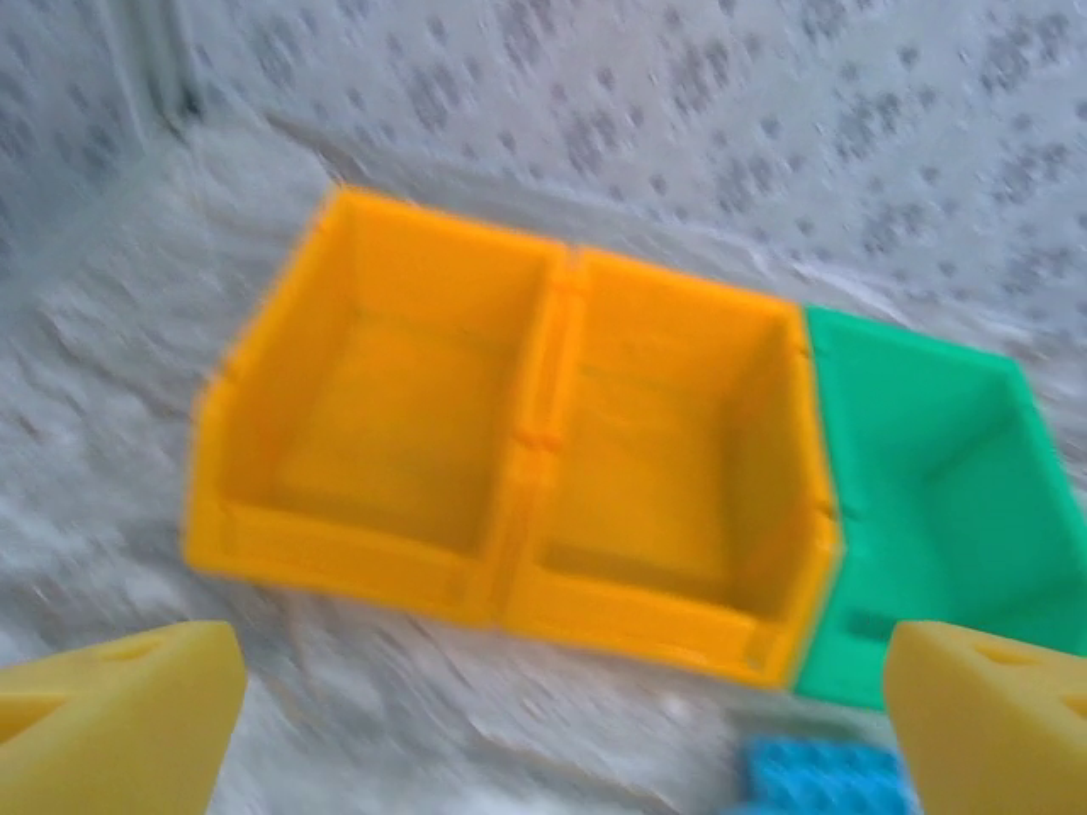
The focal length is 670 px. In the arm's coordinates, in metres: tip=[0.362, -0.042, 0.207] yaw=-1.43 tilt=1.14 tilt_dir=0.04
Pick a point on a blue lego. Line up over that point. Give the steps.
Blue lego: at (799, 776)
Going straight down, the gripper lands: below the picture
Error right in the picture ≈ 0.133 m
Error up in the picture ≈ 0.021 m
Picture right, in the arm's axes = (cos(yaw), sin(yaw)) = (cos(-1.43), sin(-1.43)) = (0.140, -0.990)
Picture up, in the arm's axes = (-sin(yaw), cos(yaw)) = (0.990, 0.140)
Move = error right × picture right + error up × picture up = 0.133 × (0.140, -0.990) + 0.021 × (0.990, 0.140) = (0.039, -0.129) m
Goal = tip + move = (0.362, -0.042) + (0.039, -0.129) = (0.401, -0.171) m
Distance to move = √(0.039² + (-0.129)²) = 0.135 m
Lined up before moving (within 0.02 m)? 0.135 ≥ 0.02, so no
